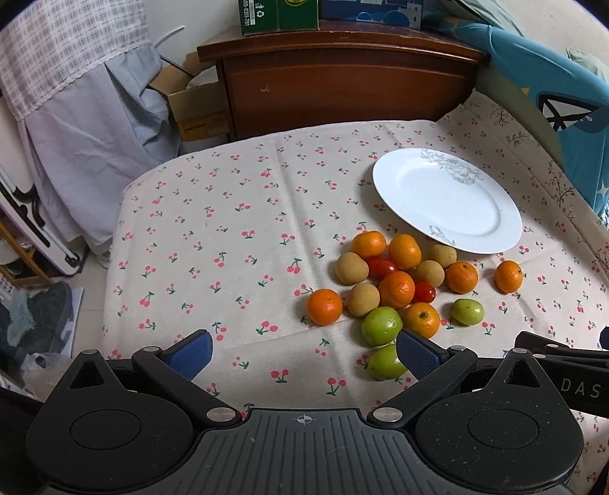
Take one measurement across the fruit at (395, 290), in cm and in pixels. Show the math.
Physical size: about 3.1 cm
Edges: (378, 290), (415, 290)
Apparent size = 415 - 378 = 37 px
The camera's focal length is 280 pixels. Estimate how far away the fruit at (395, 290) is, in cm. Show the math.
Distance = focal length * physical size / apparent size = 280 * 3.1 / 37 = 23.5 cm
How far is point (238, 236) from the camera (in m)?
0.298
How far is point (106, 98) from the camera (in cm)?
38.0
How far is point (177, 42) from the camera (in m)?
0.581
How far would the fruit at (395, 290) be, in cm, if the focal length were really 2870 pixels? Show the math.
Distance = focal length * physical size / apparent size = 2870 * 3.1 / 37 = 240.5 cm
